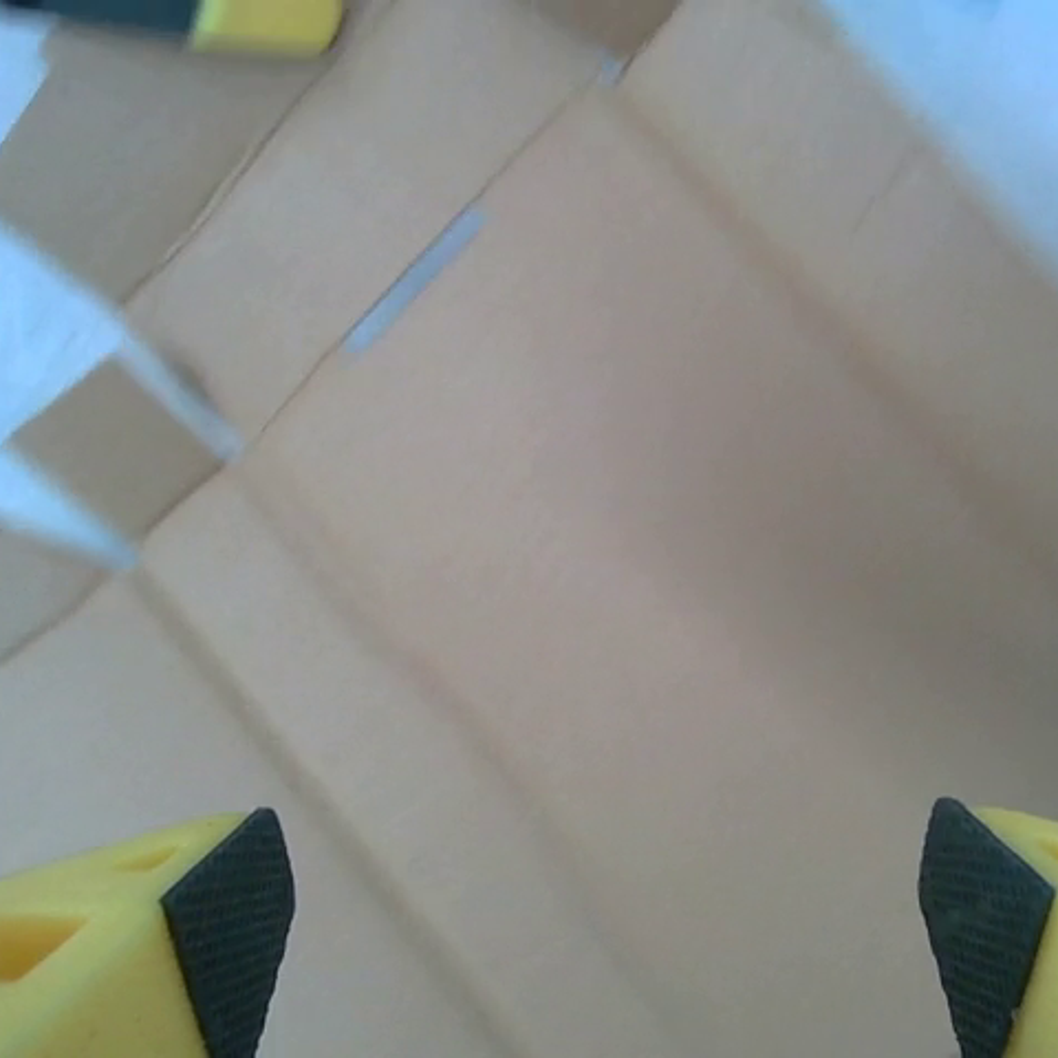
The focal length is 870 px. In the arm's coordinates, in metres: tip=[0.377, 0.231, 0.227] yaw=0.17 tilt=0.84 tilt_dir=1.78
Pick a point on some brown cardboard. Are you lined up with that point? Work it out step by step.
Brown cardboard: pixel (109, 441)
Going straight down, the gripper lands at: (636, 870)
Offset right in the picture ≈ -0.157 m
Offset up in the picture ≈ 0.124 m
Picture right, in the arm's axes = (cos(yaw), sin(yaw)) = (cos(0.17), sin(0.17)) = (0.986, 0.169)
Picture up, in the arm's axes = (-sin(yaw), cos(yaw)) = (-0.169, 0.986)
Move = offset right · picture right + offset up · picture up = -0.157 · (0.986, 0.169) + 0.124 · (-0.169, 0.986) = (-0.176, 0.096) m
New position = tip + move = (0.377, 0.231) + (-0.176, 0.096) = (0.201, 0.327) m
Length of the move = √((-0.176)² + 0.096²) = 0.200 m
Lined up (within 0.02 m)? 0.200 ≥ 0.02, so no
